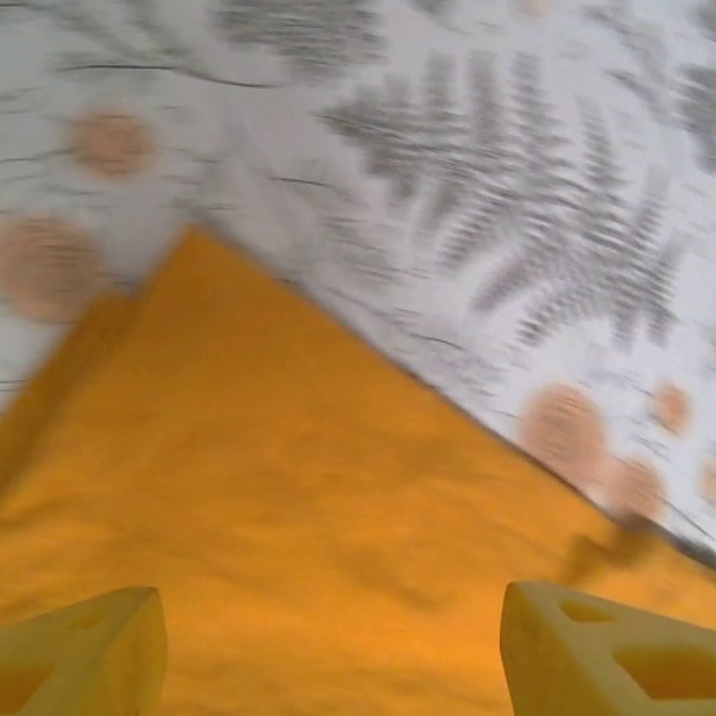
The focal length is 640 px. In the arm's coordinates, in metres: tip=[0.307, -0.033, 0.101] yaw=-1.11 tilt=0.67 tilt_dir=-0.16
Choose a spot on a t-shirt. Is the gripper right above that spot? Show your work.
T-shirt: pixel (284, 526)
Where the gripper would land: (209, 536)
Offset right in the picture ≈ 0.021 m
Offset up in the picture ≈ 0.001 m
Picture right, in the arm's axes = (cos(yaw), sin(yaw)) = (cos(-1.11), sin(-1.11)) = (0.445, -0.896)
Picture up, in the arm's axes = (-sin(yaw), cos(yaw)) = (0.896, 0.445)
Move = offset right × picture right + offset up × picture up = 0.021 × (0.445, -0.896) + 0.001 × (0.896, 0.445) = (0.010, -0.018) m
Goal = tip + move = (0.307, -0.033) + (0.010, -0.018) = (0.317, -0.051) m
Distance to move = √(0.010² + (-0.018)²) = 0.021 m
Lined up (within 0.02 m)? 0.021 ≥ 0.02, so no
